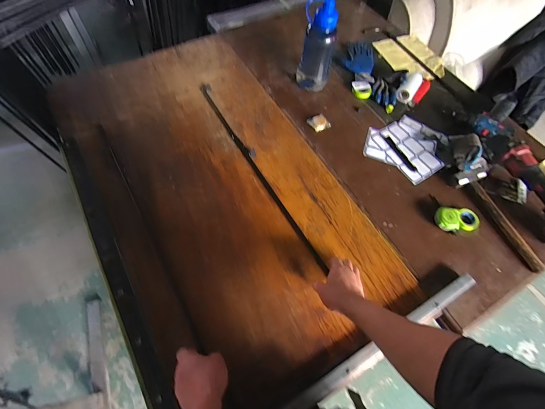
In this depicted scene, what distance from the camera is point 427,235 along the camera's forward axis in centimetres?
77.5

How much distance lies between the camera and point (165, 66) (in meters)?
1.033

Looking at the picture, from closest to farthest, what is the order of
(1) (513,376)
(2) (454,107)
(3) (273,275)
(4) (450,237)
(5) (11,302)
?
(1) (513,376) < (3) (273,275) < (4) (450,237) < (2) (454,107) < (5) (11,302)

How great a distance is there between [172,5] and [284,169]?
0.690m

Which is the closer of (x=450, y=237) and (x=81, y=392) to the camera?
(x=450, y=237)

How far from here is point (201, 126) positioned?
91.5 centimetres

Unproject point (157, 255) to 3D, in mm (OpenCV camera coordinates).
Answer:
(-280, 124, 706)

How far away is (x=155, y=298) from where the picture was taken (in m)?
0.655

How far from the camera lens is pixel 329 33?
0.869 metres

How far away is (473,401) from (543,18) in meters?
2.148

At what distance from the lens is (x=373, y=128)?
94.1 centimetres

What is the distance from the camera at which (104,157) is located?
0.809 metres

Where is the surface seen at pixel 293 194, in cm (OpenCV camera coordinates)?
(5.9, -2.8, 81.4)

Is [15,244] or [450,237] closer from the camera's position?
[450,237]

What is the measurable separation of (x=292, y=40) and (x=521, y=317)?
1.672 metres

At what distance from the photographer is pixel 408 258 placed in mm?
737

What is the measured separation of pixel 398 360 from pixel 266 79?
3.028 feet

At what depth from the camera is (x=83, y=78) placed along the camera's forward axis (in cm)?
99.8

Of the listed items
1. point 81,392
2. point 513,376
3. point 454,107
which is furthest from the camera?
point 81,392

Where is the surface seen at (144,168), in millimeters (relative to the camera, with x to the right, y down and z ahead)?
(-364, -103, 821)

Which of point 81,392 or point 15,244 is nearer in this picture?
point 81,392

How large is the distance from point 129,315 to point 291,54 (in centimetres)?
99.1

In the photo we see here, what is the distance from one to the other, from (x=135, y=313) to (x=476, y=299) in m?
0.800
